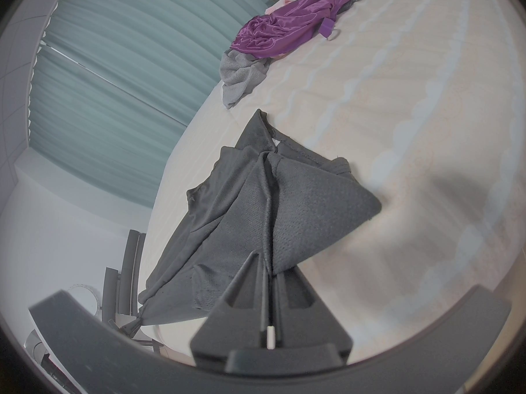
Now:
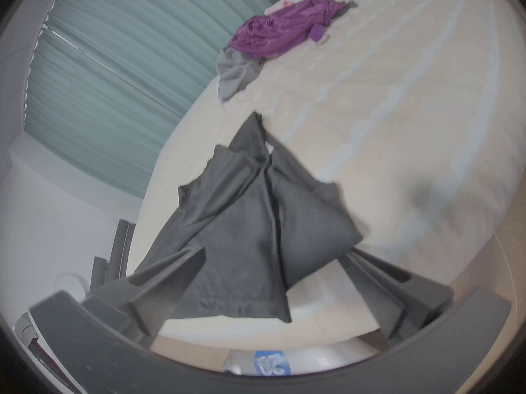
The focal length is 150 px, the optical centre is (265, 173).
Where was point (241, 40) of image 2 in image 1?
[244, 41]
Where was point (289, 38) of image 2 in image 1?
[296, 35]
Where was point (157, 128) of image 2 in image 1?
[162, 138]
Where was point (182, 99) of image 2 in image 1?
[185, 107]
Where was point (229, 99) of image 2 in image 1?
[236, 104]
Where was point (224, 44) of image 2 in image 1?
[224, 49]
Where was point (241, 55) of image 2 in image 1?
[245, 58]
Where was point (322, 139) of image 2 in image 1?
[356, 145]
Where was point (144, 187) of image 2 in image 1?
[153, 197]
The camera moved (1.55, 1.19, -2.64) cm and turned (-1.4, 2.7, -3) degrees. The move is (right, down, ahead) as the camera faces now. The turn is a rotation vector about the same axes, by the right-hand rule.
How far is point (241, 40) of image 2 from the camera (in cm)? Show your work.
Same point in image 1: (244, 41)
Lens distortion: too large to triangulate
Depth by eye ~ 32.4 cm
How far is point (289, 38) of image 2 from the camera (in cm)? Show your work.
Same point in image 1: (296, 35)
Lens distortion: too large to triangulate
Depth by eye ~ 27.7 cm
